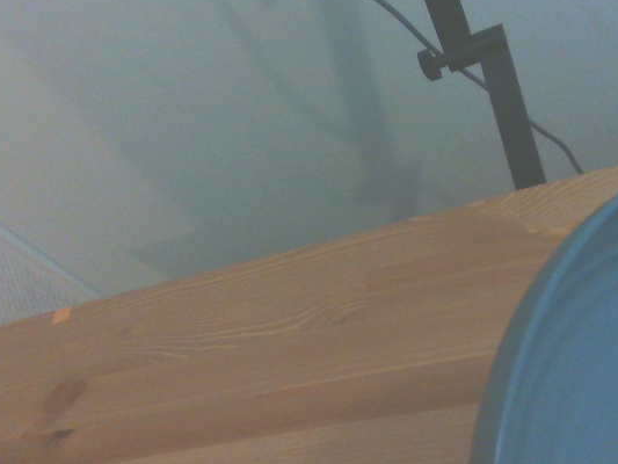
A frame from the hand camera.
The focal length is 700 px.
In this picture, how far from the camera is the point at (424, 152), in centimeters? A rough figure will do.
I'd estimate 94 cm.
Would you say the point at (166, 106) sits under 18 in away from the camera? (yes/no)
No.
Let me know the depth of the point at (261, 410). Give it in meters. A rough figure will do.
0.55 m or so.
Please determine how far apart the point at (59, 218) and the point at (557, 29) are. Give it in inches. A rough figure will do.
They're about 30 in apart.
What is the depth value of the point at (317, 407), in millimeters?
I'd estimate 526 mm.
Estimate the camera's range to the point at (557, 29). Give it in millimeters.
It's about 768 mm away.
